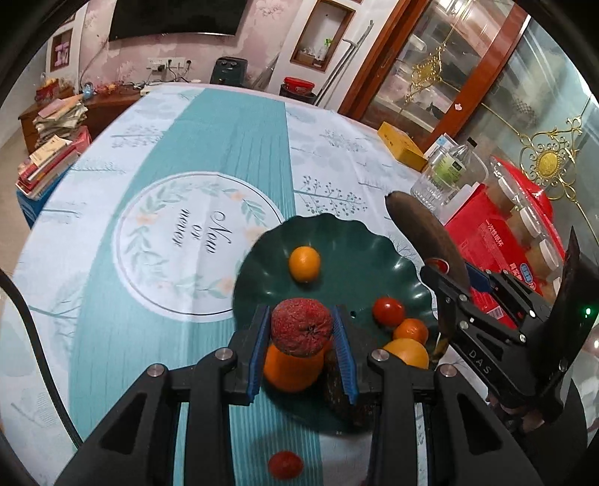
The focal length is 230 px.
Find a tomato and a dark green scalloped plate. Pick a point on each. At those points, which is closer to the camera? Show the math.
Tomato: at (388, 310), depth ≈ 22.2 cm
Dark green scalloped plate: at (337, 239), depth ≈ 27.9 cm
Depths: 22.2 < 27.9
Closer to the camera: tomato
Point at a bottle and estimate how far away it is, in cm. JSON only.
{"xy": [455, 165], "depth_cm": 46.8}
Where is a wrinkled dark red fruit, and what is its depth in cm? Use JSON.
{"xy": [301, 326], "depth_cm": 10.9}
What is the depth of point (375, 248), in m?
0.288
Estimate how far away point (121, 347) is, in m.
0.141
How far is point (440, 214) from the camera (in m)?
0.480
